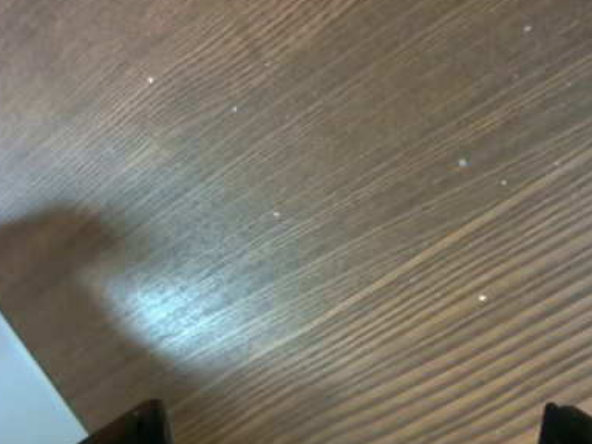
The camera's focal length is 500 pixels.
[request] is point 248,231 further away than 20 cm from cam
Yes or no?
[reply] yes
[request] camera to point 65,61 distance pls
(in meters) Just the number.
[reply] 0.302
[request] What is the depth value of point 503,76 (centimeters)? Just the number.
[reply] 22.6
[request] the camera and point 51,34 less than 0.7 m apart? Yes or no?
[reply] yes
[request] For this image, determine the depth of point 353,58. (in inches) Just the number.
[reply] 9.8
